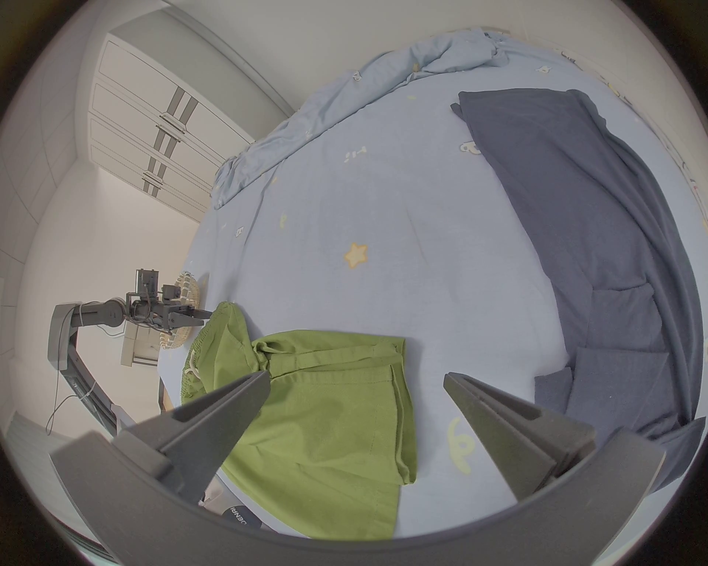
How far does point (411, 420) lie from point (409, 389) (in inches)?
1.11

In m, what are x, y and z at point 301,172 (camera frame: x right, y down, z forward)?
(-0.128, -0.276, 0.425)

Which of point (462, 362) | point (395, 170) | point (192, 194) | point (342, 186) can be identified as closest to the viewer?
point (462, 362)

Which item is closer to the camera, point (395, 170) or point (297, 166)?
point (395, 170)

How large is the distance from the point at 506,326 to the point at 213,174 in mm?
1905

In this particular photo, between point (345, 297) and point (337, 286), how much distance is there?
0.066ft

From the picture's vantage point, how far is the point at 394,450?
12.9 cm

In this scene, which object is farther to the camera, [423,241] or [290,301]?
[290,301]

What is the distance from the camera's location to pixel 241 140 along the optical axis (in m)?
0.961

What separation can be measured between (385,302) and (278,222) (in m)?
0.310

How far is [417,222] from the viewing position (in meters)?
0.214

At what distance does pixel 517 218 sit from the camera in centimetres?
15.4

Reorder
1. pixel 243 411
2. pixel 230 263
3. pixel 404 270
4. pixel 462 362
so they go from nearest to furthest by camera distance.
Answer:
pixel 243 411 < pixel 462 362 < pixel 404 270 < pixel 230 263

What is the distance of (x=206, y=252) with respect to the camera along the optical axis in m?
0.655

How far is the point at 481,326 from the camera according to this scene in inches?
5.69

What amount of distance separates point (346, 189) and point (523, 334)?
0.312 m

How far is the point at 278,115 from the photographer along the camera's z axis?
43.91 inches

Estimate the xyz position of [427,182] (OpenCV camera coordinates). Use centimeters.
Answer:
(9.9, -13.4, 22.5)

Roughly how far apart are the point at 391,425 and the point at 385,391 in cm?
3.2

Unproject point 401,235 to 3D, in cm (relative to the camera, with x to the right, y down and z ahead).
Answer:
(5.7, -5.7, 21.9)

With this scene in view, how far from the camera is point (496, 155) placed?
176 millimetres

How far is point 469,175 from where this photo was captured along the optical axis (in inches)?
7.71

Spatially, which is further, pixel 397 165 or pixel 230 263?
pixel 230 263
